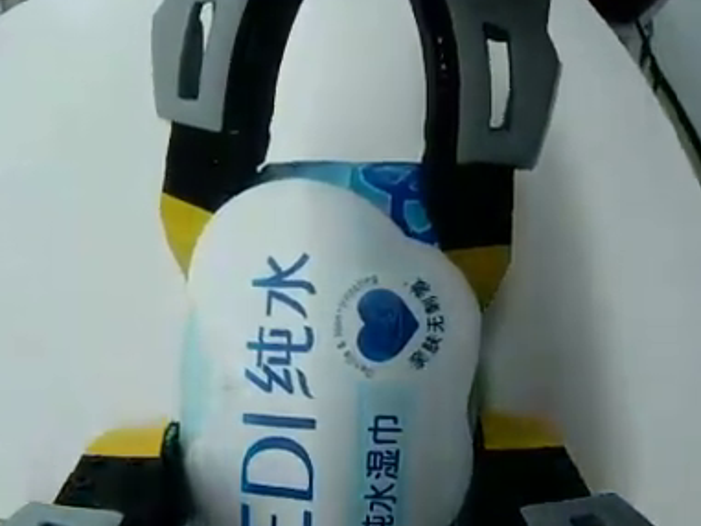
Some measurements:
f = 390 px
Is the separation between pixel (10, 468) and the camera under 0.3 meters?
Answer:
Yes.
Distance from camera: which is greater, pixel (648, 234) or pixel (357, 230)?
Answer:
Pixel (648, 234) lies farther out.
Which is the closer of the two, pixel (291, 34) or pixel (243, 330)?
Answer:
Pixel (243, 330).
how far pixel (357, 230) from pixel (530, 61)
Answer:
About 0.058 meters, straight-line.
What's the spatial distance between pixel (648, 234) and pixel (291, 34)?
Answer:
About 0.271 meters, straight-line.
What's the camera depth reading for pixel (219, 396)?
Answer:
About 0.086 meters from the camera.
